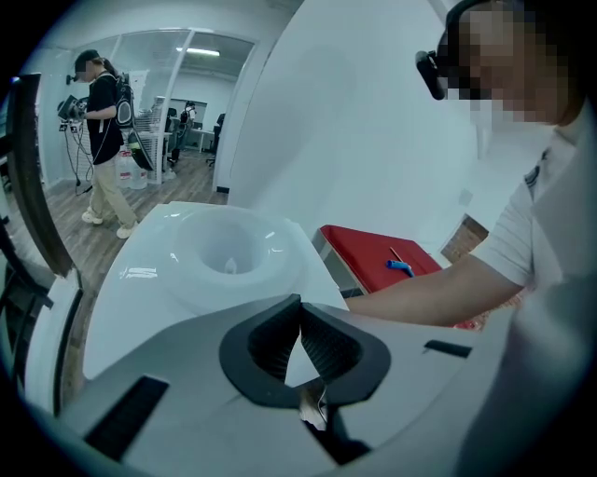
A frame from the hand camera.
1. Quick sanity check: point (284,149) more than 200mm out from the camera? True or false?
True
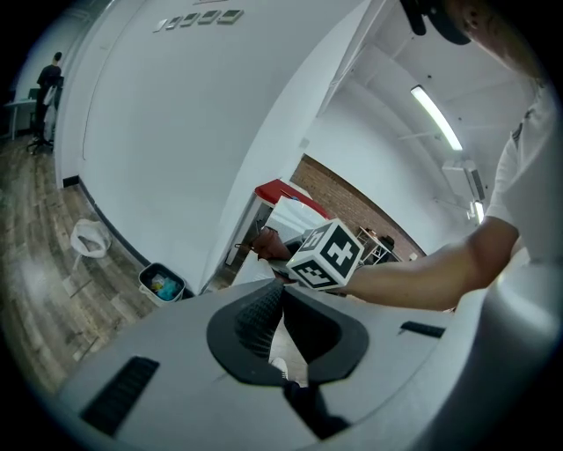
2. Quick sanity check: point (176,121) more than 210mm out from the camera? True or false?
True
